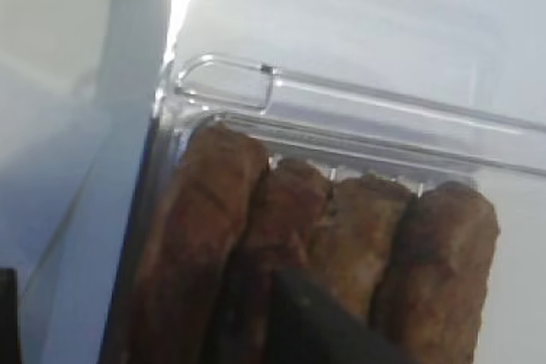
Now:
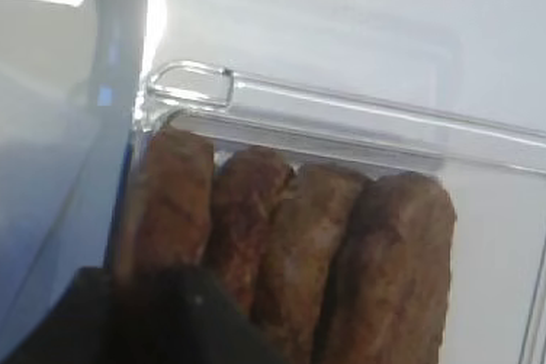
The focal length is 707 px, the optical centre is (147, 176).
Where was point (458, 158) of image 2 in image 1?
[507, 166]
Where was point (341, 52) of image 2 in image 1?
[386, 44]
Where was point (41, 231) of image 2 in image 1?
[38, 240]
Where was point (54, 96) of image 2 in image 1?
[57, 88]
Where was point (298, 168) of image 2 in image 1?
[335, 183]
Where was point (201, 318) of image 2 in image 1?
on the gripper
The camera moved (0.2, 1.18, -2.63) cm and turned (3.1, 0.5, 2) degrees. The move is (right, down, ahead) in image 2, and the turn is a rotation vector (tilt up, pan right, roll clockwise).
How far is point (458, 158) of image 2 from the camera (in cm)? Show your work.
In image 1: (507, 166)
Lens distortion: small
With the camera's turn undone = (507, 166) rotated by (-3.1, -0.5, -2) degrees = (499, 192)
Shift in x = 499 - 458 = 41 px
Pixels from centre = 499 - 147 = 352 px
Depth = (focal length × move right - pixels from centre × move ahead) / shift = (707 × 0.2 - 352 × (-2.63)) / 41 = (141.4 - (-925.76)) / 41 = 1067.16 / 41 = 26.0 cm
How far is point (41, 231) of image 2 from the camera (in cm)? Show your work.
In image 1: (38, 240)
Lens distortion: small
With the camera's turn undone = (38, 240) rotated by (-3.1, -0.5, -2) degrees = (34, 283)
Shift in y = 283 - 231 = 52 px
Pixels from centre = 283 - 176 = 107 px
Depth = (focal length × move down - pixels from centre × move ahead) / shift = (707 × 1.18 - 107 × (-2.63)) / 52 = (834.26 - (-281.41)) / 52 = 1115.67 / 52 = 21.5 cm
